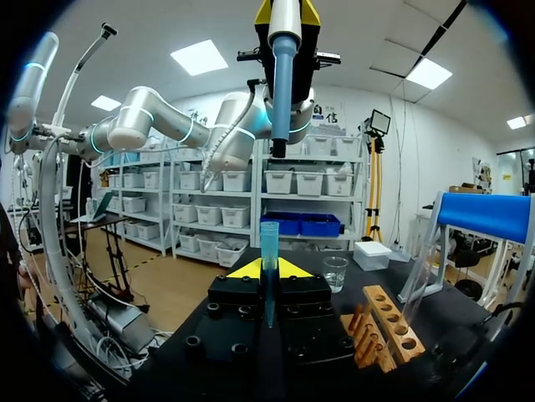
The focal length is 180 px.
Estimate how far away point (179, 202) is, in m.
2.516
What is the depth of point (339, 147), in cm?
176.8
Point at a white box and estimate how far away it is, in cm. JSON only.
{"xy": [277, 179], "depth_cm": 180.6}
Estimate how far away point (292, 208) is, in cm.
238.2
